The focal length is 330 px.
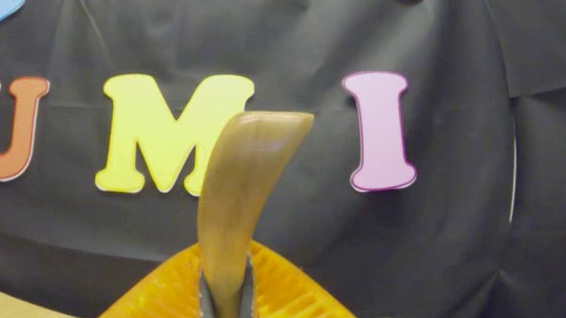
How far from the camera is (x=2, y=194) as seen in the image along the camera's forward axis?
551mm

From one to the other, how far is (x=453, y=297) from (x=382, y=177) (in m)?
0.49

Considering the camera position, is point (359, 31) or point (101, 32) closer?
point (101, 32)

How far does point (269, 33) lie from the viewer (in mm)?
735

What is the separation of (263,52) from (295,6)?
180 mm

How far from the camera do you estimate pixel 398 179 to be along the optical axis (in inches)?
28.56

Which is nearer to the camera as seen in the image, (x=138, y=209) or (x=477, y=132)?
(x=138, y=209)

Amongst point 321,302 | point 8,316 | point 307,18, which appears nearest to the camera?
point 321,302

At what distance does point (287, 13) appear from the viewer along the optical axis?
0.74 metres

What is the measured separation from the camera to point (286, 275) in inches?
4.48

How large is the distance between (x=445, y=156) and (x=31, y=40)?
44.80 inches

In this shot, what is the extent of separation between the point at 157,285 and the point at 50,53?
0.81 metres

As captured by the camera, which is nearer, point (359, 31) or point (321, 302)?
point (321, 302)

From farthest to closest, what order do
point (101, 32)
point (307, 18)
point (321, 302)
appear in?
point (307, 18)
point (101, 32)
point (321, 302)

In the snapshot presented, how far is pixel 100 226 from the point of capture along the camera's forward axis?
0.61 m

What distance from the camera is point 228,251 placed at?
10.4 cm

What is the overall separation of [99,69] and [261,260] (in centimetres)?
72.1

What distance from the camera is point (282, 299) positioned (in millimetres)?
98

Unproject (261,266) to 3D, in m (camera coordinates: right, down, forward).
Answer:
(-0.007, 0.048, 0.120)

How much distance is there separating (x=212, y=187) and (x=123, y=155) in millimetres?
630

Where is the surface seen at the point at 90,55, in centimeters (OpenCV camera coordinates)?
(-46.0, -27.7, 63.3)

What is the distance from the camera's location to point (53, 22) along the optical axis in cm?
60.9

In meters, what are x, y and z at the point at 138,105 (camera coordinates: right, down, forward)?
(-0.324, -0.133, 0.659)
